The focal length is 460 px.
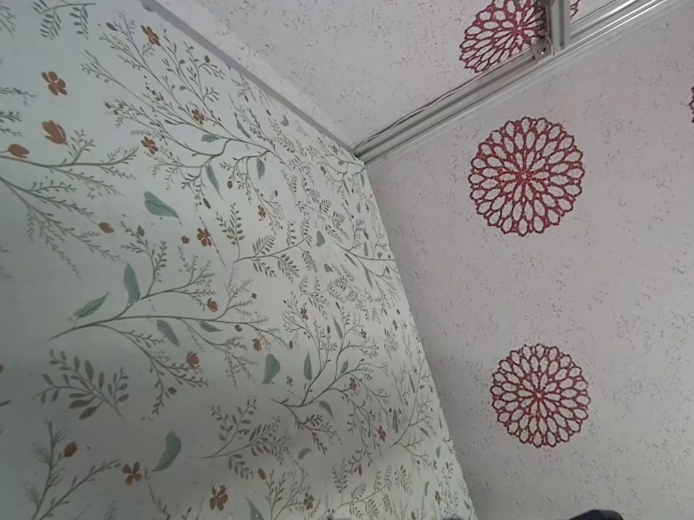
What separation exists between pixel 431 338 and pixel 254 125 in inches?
19.33

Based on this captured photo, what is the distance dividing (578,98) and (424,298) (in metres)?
0.442

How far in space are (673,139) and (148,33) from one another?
769 millimetres

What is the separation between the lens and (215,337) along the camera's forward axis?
38.9cm

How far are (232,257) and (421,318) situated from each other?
50.9 centimetres

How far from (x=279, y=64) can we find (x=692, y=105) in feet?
2.183

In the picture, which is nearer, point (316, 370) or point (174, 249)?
point (174, 249)

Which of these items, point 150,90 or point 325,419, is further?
point 325,419

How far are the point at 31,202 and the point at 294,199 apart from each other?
1.062 ft

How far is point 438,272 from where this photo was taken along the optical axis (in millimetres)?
872

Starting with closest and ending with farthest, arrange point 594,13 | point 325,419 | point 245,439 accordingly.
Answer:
1. point 245,439
2. point 325,419
3. point 594,13

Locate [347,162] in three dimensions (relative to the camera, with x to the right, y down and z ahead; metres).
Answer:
(0.003, -0.160, 0.828)

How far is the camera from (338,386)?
51.9 centimetres

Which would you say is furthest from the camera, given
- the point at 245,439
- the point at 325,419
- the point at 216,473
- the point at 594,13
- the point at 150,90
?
the point at 594,13

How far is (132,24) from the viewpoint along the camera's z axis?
1.487ft

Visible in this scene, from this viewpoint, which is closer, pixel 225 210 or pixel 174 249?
pixel 174 249

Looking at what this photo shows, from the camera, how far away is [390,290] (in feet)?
2.553

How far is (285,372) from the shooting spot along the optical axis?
1.467ft

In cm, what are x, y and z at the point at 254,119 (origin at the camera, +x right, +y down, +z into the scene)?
(-10.9, -15.8, 58.4)

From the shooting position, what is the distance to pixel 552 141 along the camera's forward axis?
80.3 centimetres

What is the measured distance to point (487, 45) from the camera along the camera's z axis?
2.526 feet

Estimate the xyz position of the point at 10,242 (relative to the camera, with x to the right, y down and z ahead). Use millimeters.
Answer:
(-185, -8, 282)

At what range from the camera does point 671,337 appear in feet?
2.264
